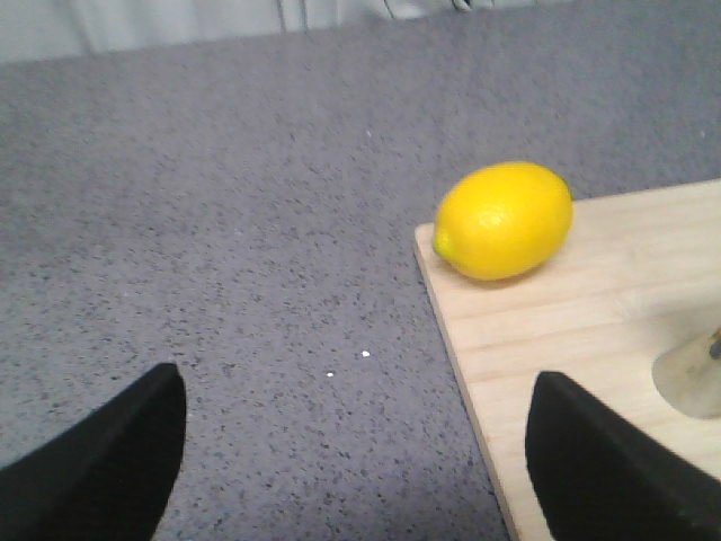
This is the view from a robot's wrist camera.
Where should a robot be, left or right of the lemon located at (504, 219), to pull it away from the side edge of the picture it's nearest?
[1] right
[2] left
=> 2
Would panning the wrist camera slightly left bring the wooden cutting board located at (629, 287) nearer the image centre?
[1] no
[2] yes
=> 1
